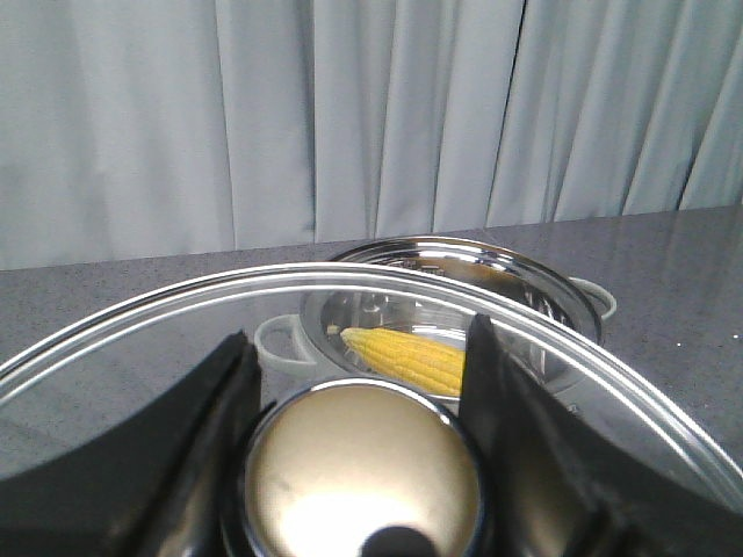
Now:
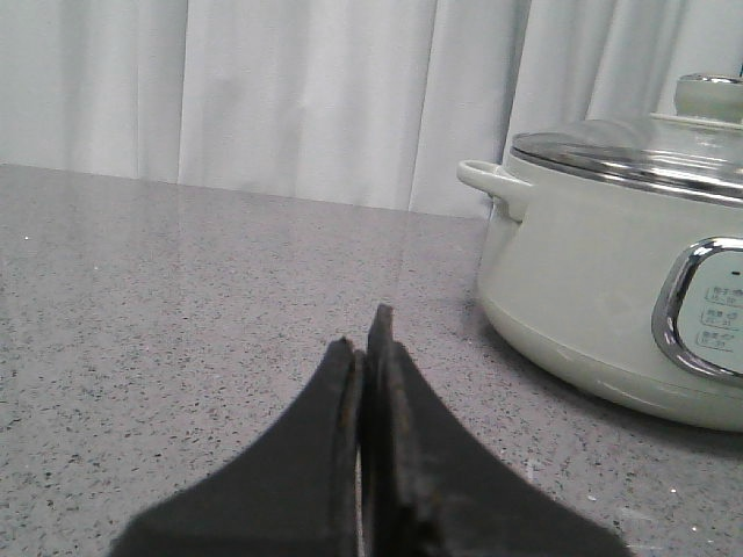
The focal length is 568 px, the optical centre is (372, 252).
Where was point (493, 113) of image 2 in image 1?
[299, 148]
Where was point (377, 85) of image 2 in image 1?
[175, 140]
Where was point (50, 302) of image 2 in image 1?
out of view
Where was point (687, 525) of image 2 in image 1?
out of view
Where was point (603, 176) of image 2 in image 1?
hidden
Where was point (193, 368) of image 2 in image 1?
out of view
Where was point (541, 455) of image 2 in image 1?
out of view
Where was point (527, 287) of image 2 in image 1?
hidden
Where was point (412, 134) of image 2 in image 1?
[223, 180]
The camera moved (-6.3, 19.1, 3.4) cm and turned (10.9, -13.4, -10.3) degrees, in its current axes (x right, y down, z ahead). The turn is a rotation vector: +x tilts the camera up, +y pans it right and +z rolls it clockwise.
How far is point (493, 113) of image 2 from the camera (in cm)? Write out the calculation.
Match in image 1: (299, 148)
Lens distortion: small
Without the rotation = (299, 148) rotated by (-10.9, 13.4, 10.3) degrees = (442, 258)
Parallax in y = 258 - 113 = 145 px
Pixels from centre = 258 - 252 = 6 px
Depth = (focal length * move down - pixels from centre * move ahead) / parallax = (568 * 19.1 - 6 * 3.4) / 145 = (10848.8 - 20.4) / 145 = 10828.4 / 145 = 74.7 cm
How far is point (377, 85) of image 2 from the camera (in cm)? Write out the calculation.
Match in image 1: (175, 140)
Lens distortion: small
Without the rotation = (175, 140) rotated by (-10.9, 13.4, 10.3) degrees = (329, 233)
Parallax in y = 233 - 85 = 148 px
Pixels from centre = 233 - 252 = -19 px
Depth = (focal length * move down - pixels from centre * move ahead) / parallax = (568 * 19.1 - (-19) * 3.4) / 148 = (10848.8 - (-64.6)) / 148 = 10913.4 / 148 = 73.7 cm
